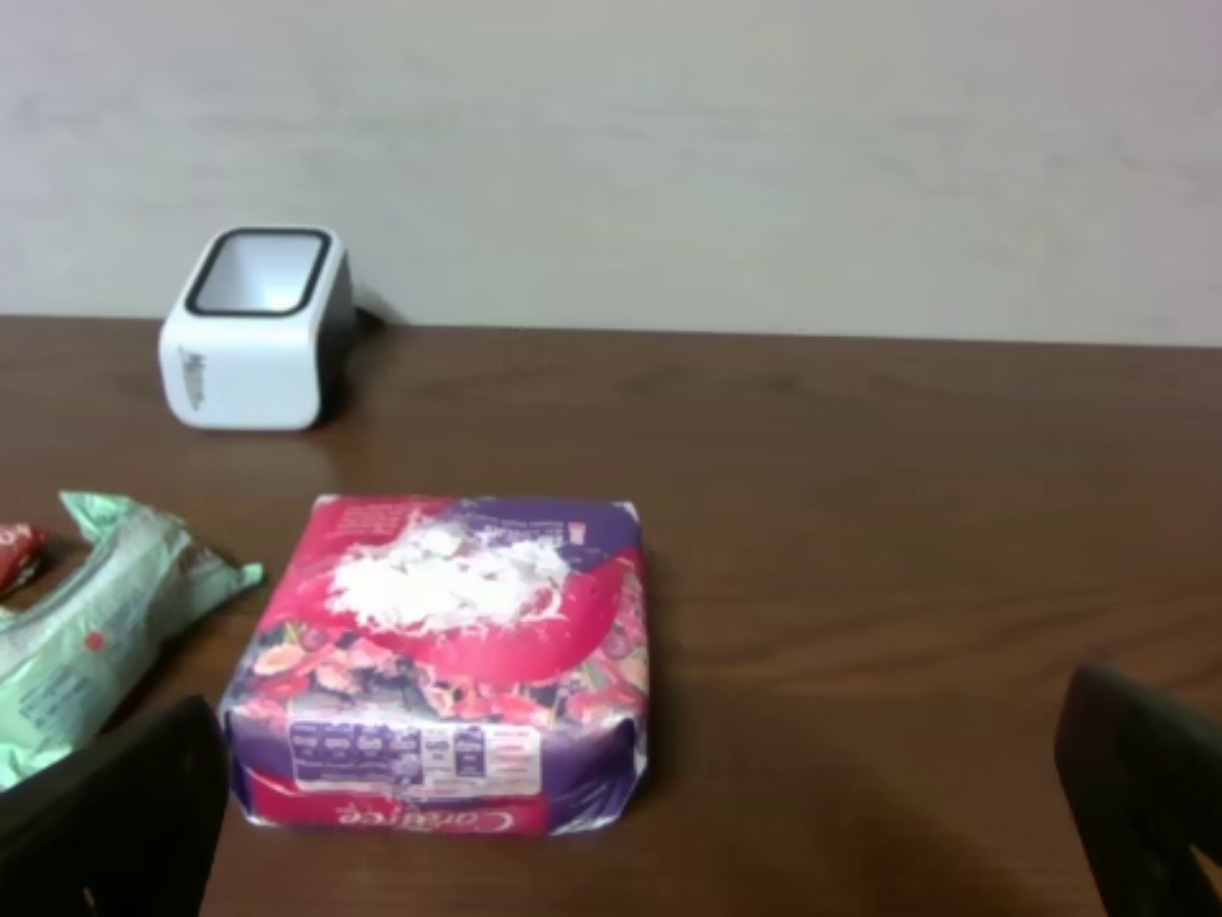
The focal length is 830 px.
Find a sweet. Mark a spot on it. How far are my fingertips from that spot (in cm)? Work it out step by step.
Where the fingertips would meet: at (622, 758), depth ≈ 9.5 cm
Sweet: at (436, 704), depth ≈ 24.3 cm
Ahead = object depth - fingertip depth = 24.3 - 9.5 = 14.8 cm
Right of the fingertips ≈ -5.5 cm
Down from the fingertips ≈ 3.9 cm
Total distance = sqrt(ahead^2 + right^2 + down^2) = sqrt(14.8^2 + (-5.5)^2 + 3.9^2) = 16.3 cm
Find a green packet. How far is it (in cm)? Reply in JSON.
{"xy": [39, 666], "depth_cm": 27.0}
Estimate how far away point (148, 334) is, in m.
0.593
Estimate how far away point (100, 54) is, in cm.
52.6
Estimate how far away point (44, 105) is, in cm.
54.2
